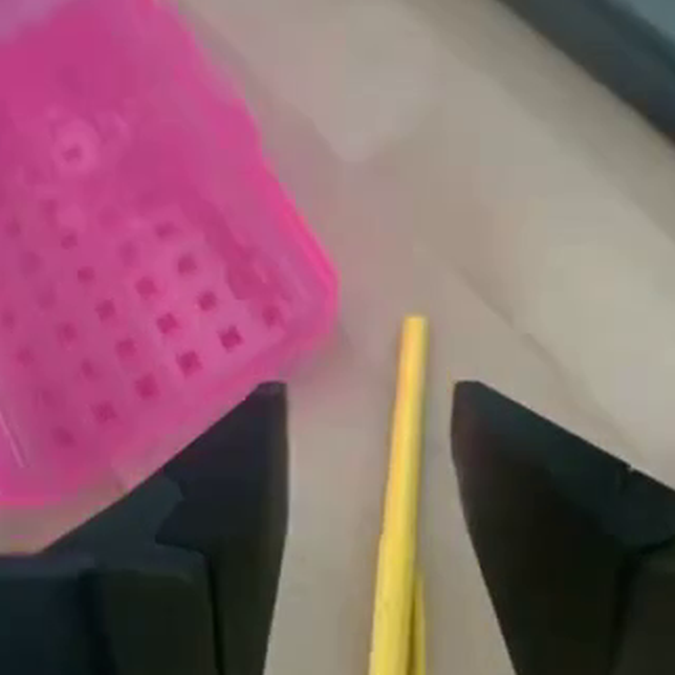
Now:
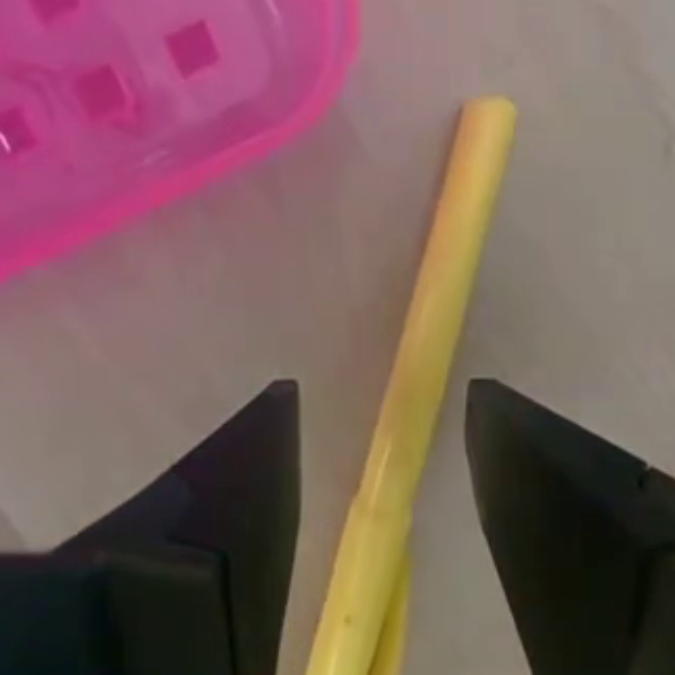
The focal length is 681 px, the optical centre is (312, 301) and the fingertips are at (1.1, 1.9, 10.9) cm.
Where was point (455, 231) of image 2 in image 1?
[409, 377]
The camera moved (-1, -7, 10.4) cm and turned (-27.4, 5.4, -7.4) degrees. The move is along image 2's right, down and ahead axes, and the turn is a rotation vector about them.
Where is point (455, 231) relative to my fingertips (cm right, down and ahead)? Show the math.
Match in image 1: (409, 377)
Lens distortion: small
Without the rotation = (409, 377) rotated by (27.4, -5.4, 7.4) degrees = (358, 49)
Shift in y = 49 - 231 = -182 px
Pixels from centre = 49 - 301 = -252 px
Depth = (focal length * move down - pixels from centre * move ahead) / shift = (681 * (-7) - (-252) * 10.4) / (-182) = (-4767 - (-2620.8)) / (-182) = -2146.2 / (-182) = 11.8 cm
Right of the camera = (x - centre x) * depth / focal length = (455 - 312) * 11.8 / 681 = 2.5 cm
Down from the camera = (y - centre y) * depth / focal length = (231 - 301) * 11.8 / 681 = -1.2 cm
From the fingertips = (right, down, depth) - fingertips = (2.5, -1.2, 11.8) - (1.1, 1.9, 10.9) = (1.4, -3.1, 0.9) cm
Between the fingers? no
